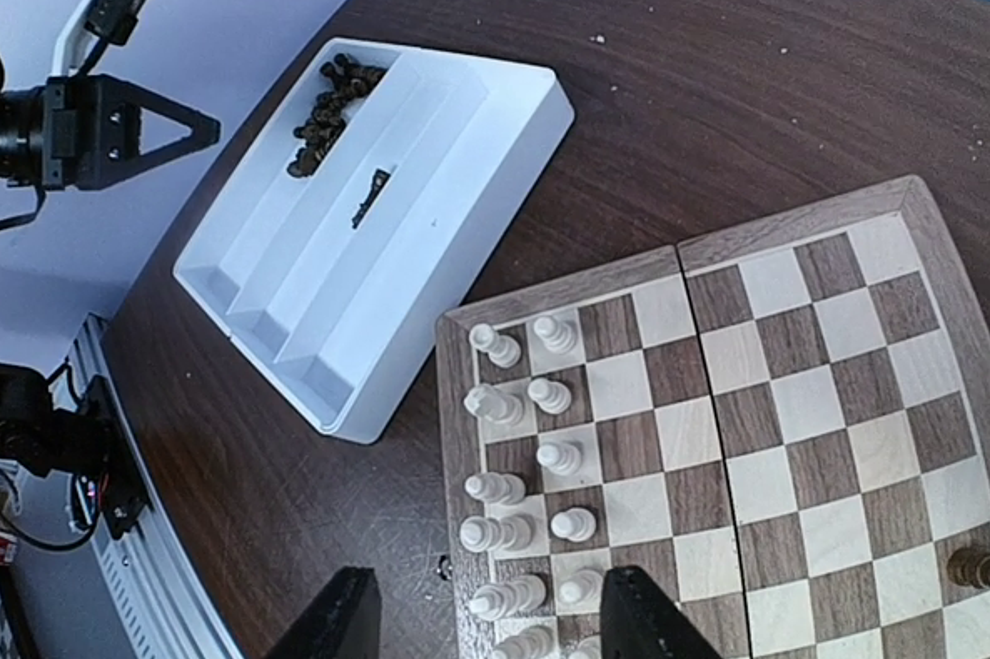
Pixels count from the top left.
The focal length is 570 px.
- distance from fingertips to the white rectangular compartment tray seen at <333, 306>?
- 31.9 cm
- distance left right from fingers to the square wooden chessboard seen at <785, 416>?
- right 13.4 cm
- how far ahead of the gripper tips is the square wooden chessboard seen at <785, 416> along its axis
- 12.2 cm
